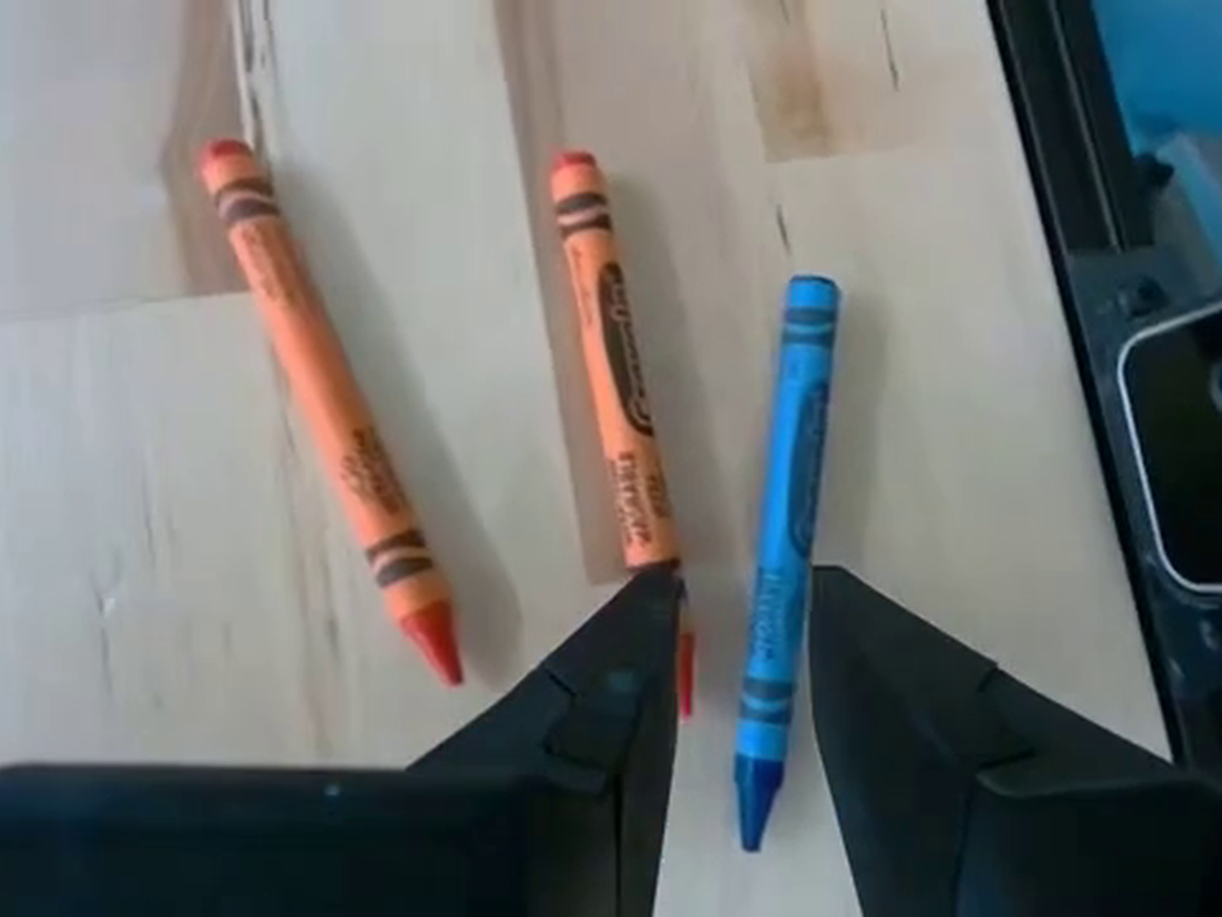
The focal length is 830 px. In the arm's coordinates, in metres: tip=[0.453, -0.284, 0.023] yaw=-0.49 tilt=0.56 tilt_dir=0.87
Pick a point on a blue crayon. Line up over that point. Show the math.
Blue crayon: pixel (782, 520)
Where the gripper would land: (715, 614)
Offset right in the picture ≈ 0.009 m
Offset up in the picture ≈ 0.014 m
Picture right, in the arm's axes = (cos(yaw), sin(yaw)) = (cos(-0.49), sin(-0.49)) = (0.882, -0.471)
Picture up, in the arm's axes = (-sin(yaw), cos(yaw)) = (0.471, 0.882)
Move = offset right * picture right + offset up * picture up = 0.009 * (0.882, -0.471) + 0.014 * (0.471, 0.882) = (0.015, 0.008) m
Target = tip + move = (0.453, -0.284) + (0.015, 0.008) = (0.468, -0.276) m
Length of the move = sqrt(0.015^2 + 0.008^2) = 0.017 m
Lined up before moving (within 0.02 m)? 0.017 < 0.02, so yes
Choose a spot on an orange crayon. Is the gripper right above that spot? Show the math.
Orange crayon: pixel (617, 383)
Where the gripper would land: (715, 614)
Offset right in the picture ≈ -0.017 m
Offset up in the picture ≈ 0.036 m
Picture right, in the arm's axes = (cos(yaw), sin(yaw)) = (cos(-0.49), sin(-0.49)) = (0.882, -0.471)
Picture up, in the arm's axes = (-sin(yaw), cos(yaw)) = (0.471, 0.882)
Move = offset right * picture right + offset up * picture up = -0.017 * (0.882, -0.471) + 0.036 * (0.471, 0.882) = (0.002, 0.040) m
Target = tip + move = (0.453, -0.284) + (0.002, 0.040) = (0.455, -0.244) m
Length of the move = sqrt(0.002^2 + 0.040^2) = 0.040 m
Lined up (within 0.02 m)? 0.040 >= 0.02, so no
